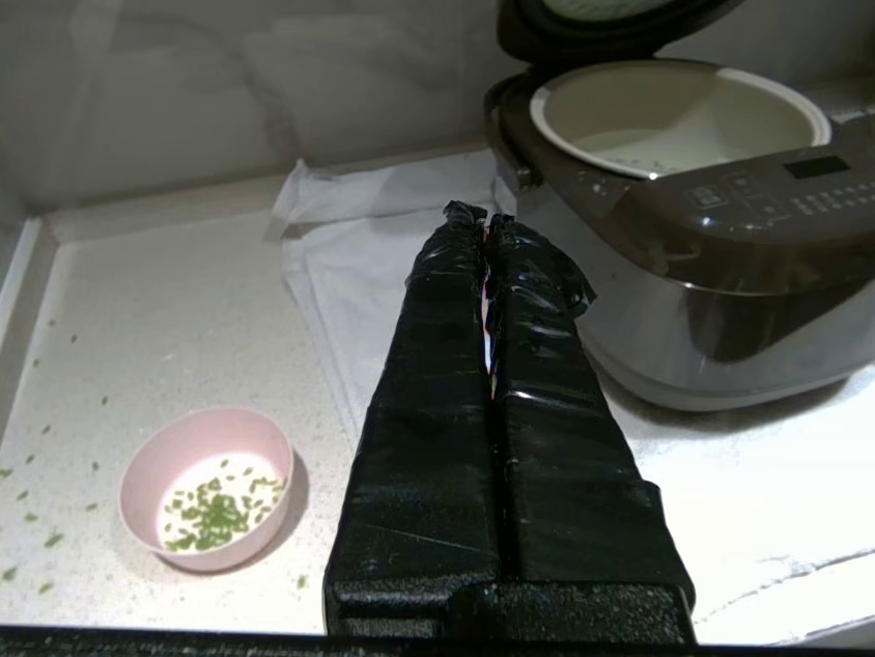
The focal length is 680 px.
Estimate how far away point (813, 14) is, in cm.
83.4
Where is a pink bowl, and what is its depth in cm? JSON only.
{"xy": [212, 432], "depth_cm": 52.3}
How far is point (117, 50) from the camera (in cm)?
68.8
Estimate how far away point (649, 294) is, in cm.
43.5
